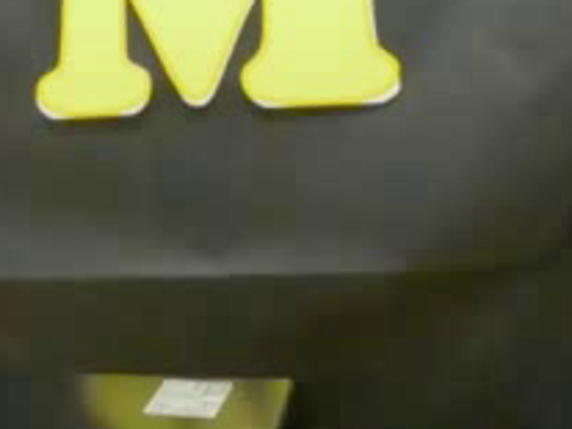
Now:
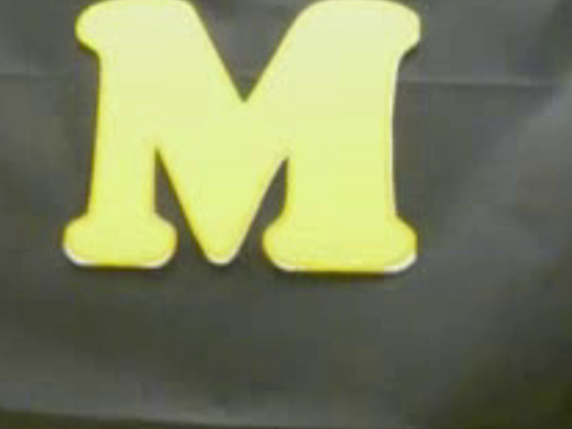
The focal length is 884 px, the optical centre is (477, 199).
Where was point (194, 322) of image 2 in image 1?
[174, 170]
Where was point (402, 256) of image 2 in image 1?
[385, 86]
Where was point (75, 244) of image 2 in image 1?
[48, 99]
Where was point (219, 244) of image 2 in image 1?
[196, 86]
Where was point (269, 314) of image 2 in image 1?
[251, 155]
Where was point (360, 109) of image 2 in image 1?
out of view
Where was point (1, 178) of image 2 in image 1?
out of view
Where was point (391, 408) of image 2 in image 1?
[381, 249]
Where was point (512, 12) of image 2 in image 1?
out of view
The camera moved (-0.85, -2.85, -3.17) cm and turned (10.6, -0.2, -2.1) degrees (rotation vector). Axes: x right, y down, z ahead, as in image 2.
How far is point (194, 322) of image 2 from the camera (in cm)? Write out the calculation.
Match in image 1: (174, 170)
Lens distortion: too large to triangulate
Estimated depth ~ 82.6 cm
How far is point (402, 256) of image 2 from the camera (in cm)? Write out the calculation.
Match in image 1: (385, 86)
Lens distortion: too large to triangulate
Estimated depth ~ 85.8 cm
